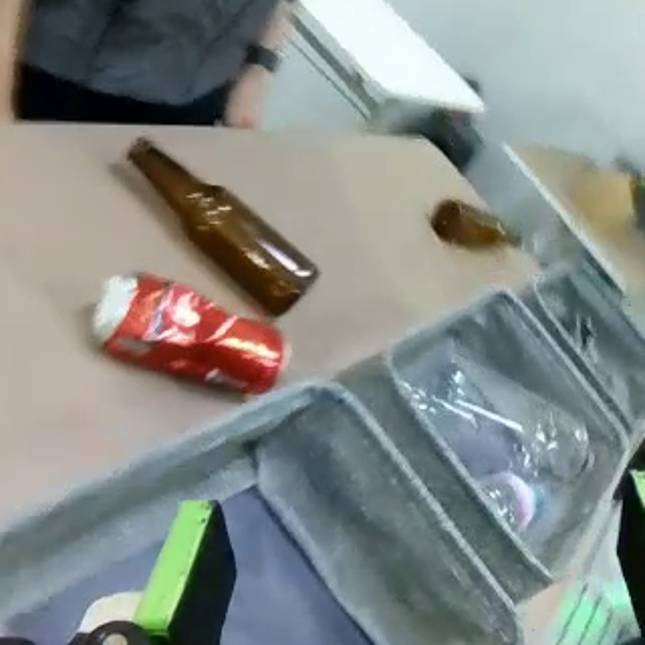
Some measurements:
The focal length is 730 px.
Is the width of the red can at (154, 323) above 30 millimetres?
Yep.

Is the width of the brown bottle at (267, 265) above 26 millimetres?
Yep.

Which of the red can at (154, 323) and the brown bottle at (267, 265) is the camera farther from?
brown bottle

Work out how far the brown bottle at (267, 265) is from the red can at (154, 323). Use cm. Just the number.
14.4

